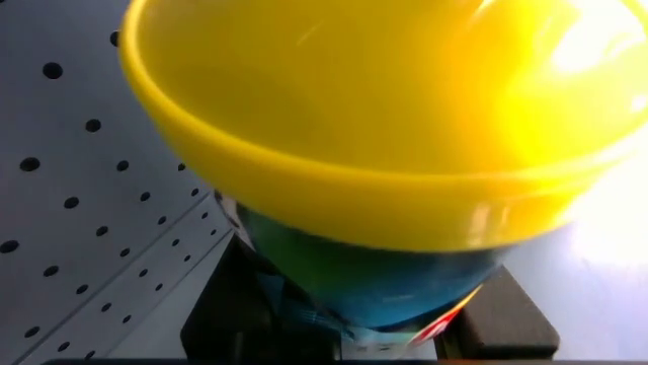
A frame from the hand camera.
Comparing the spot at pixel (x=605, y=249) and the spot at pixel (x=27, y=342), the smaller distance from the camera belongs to the spot at pixel (x=27, y=342).
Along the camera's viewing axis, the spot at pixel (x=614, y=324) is 8.2 inches out.
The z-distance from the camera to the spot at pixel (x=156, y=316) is 8.8 inches.
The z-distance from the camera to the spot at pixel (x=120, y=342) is 8.5 inches.
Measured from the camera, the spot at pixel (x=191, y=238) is 9.5 inches away.
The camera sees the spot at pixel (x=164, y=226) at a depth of 8.6 inches.
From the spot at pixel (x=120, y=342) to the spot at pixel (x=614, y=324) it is 12.5 inches.
